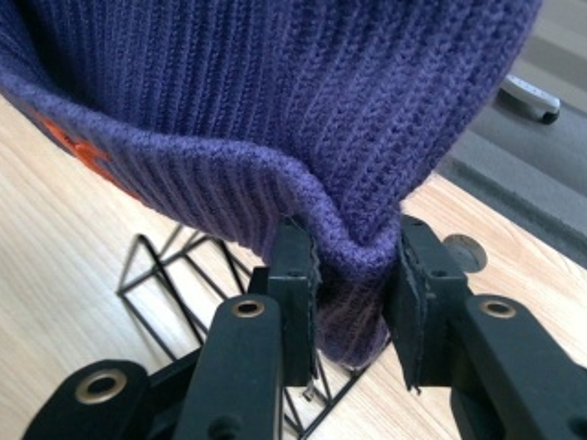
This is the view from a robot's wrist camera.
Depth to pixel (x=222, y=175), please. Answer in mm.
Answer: Its depth is about 90 mm.
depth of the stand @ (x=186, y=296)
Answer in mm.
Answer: Somewhere near 350 mm.
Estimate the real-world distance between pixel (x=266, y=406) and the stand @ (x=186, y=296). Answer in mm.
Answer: approx 318 mm
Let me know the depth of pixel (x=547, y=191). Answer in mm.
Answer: Maybe 1334 mm.
